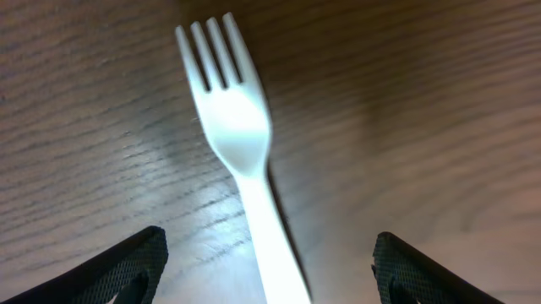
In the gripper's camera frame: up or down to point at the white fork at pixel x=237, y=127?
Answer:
up
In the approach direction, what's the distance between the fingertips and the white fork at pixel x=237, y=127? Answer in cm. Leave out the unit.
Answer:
3.2
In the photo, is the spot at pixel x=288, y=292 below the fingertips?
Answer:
yes
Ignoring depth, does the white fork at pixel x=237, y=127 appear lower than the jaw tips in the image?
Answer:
no
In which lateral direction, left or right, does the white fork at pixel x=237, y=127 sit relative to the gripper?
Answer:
left
